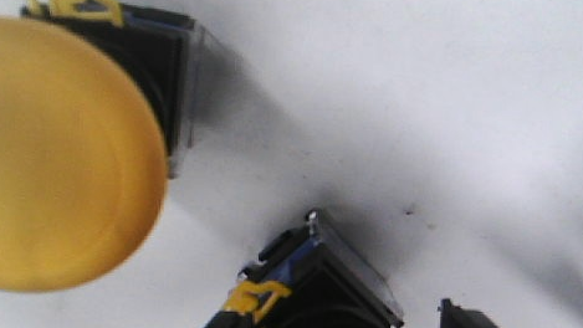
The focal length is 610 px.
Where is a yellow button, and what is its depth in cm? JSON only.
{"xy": [57, 155], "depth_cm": 8.1}
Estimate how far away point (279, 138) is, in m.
0.160
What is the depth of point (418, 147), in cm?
16.5
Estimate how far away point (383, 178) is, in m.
0.167
